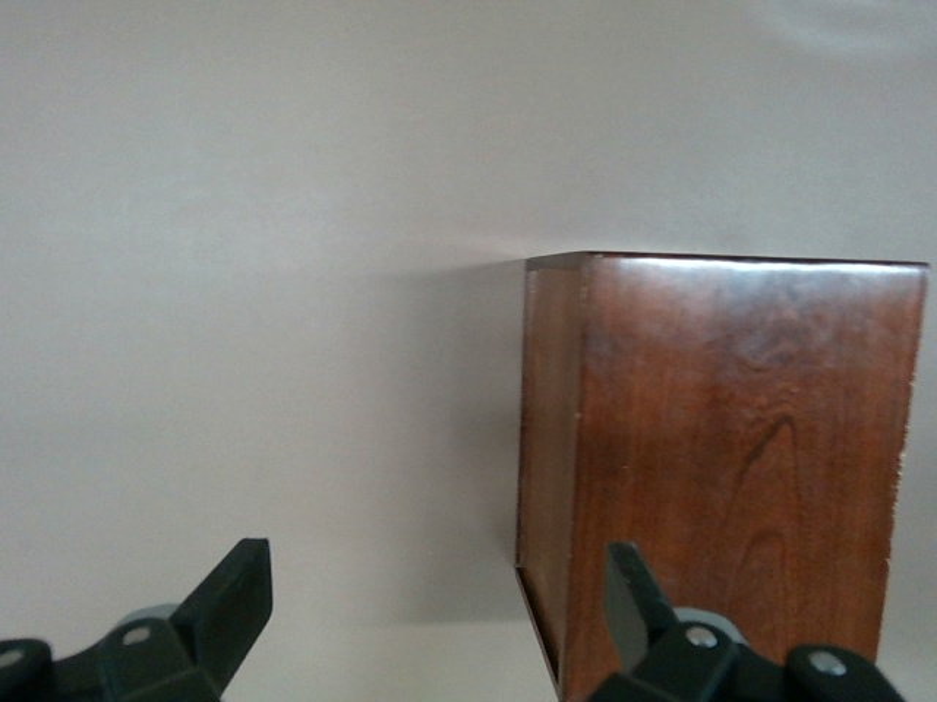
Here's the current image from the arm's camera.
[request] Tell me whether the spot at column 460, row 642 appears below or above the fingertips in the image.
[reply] below
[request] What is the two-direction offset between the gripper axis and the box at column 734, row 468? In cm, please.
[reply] right by 20.2 centimetres, down by 4.2 centimetres
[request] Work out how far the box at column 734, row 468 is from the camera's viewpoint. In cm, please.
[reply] 41.6 centimetres
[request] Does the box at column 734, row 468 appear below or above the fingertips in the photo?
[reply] above
